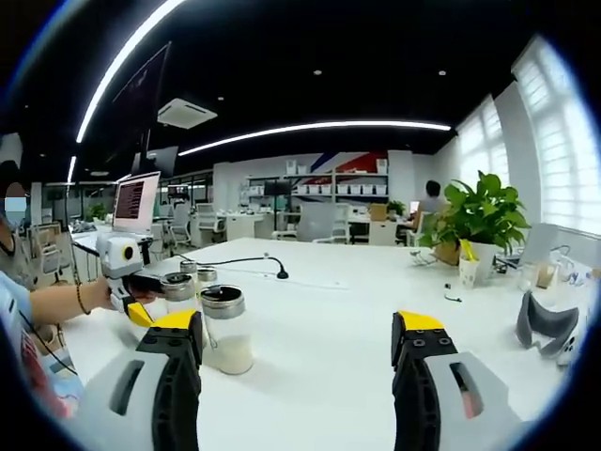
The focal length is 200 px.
Question: what depth is the spot at [217, 268] at
[a] 0.7 meters [b] 0.4 meters
Answer: a

Question: what depth is the spot at [390, 272] at
[a] 0.9 meters [b] 0.6 meters
Answer: b

Question: what depth is the spot at [375, 108] at
[a] 4.3 meters [b] 2.8 meters
Answer: b

